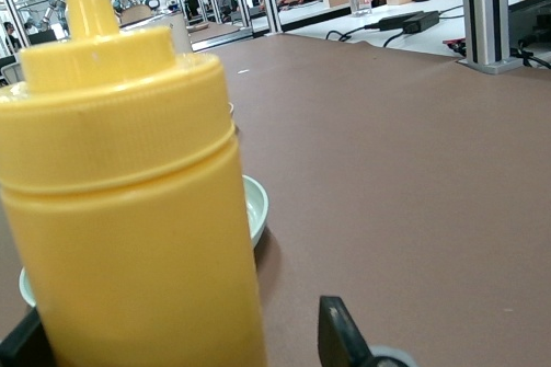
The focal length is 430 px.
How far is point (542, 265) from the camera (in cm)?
23.2
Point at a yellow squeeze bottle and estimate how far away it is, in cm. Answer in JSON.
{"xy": [115, 146], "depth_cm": 9.2}
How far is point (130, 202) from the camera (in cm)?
9.5
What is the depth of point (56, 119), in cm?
8.9
